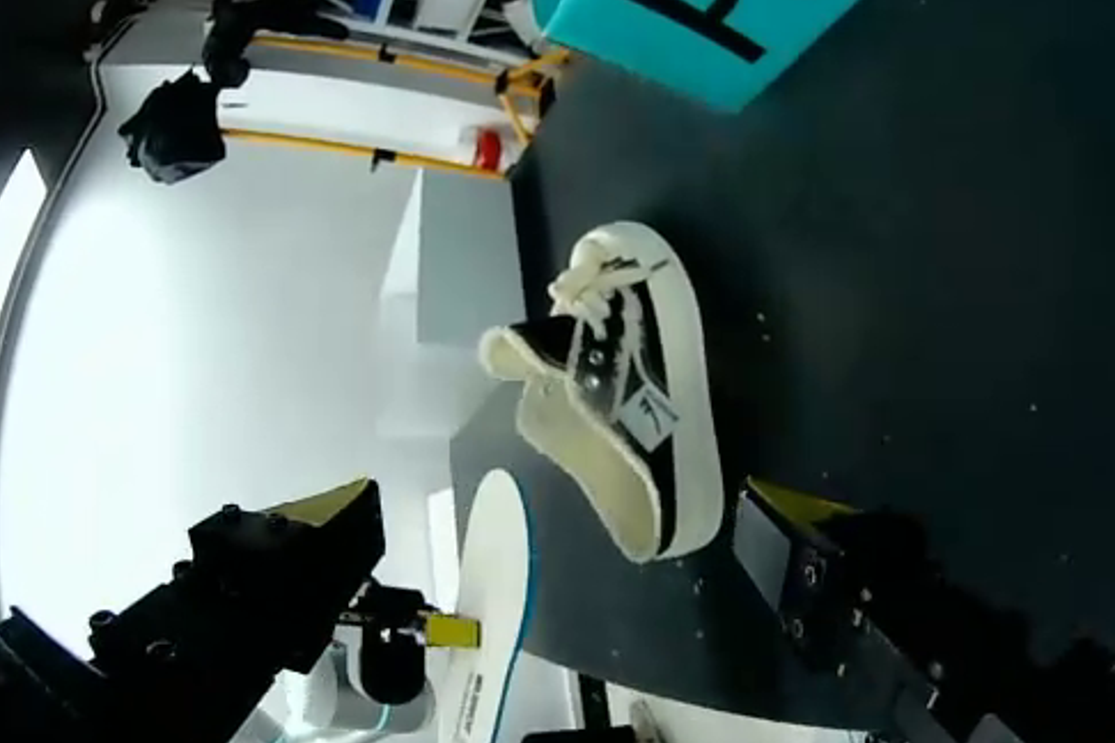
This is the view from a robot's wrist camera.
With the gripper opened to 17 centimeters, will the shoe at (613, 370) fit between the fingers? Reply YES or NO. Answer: YES
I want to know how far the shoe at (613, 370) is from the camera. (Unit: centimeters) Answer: 30
